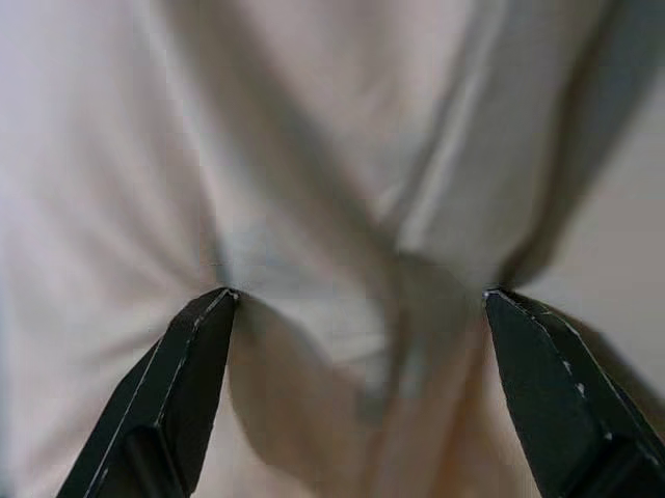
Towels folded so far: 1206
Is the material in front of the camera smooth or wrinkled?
Wrinkled, with several folds
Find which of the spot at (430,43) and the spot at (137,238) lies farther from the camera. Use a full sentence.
Of the pair the spot at (430,43) and the spot at (137,238), the one farther out is the spot at (137,238).
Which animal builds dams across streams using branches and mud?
Beavers build dams across streams using branches and mud.
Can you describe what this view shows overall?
A close-up of pale, creased fabric fills almost the whole view, with soft shadows running along its folds. Two gripper fingers reach in from the lower left and lower right, their tips at the cloth.
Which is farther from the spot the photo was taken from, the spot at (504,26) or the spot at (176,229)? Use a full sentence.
Of the spot at (504,26) and the spot at (176,229), the one sitting further away is the spot at (176,229).
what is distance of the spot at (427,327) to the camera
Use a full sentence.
From the lens, the spot at (427,327) is about 10.4 centimeters away.
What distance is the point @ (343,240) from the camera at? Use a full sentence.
Along the camera's viewing axis, the point @ (343,240) is 9.3 centimeters out.
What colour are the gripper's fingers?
The gripper's fingers are black.
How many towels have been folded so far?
1206 towels
